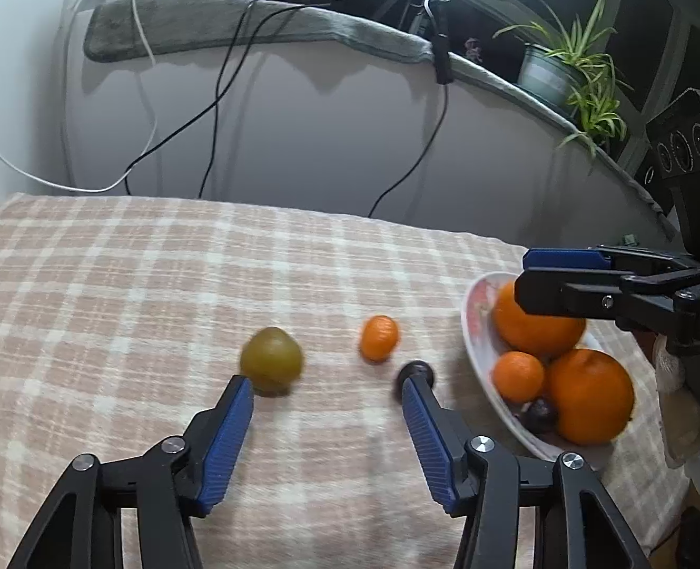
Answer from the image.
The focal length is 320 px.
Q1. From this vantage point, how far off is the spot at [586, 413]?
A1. 15 cm.

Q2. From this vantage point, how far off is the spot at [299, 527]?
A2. 11 cm.

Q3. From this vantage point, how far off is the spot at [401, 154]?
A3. 44 cm.

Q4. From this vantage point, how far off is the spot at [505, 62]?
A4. 89 cm.

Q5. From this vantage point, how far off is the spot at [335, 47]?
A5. 31 cm.

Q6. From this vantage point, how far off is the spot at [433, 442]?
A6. 8 cm.

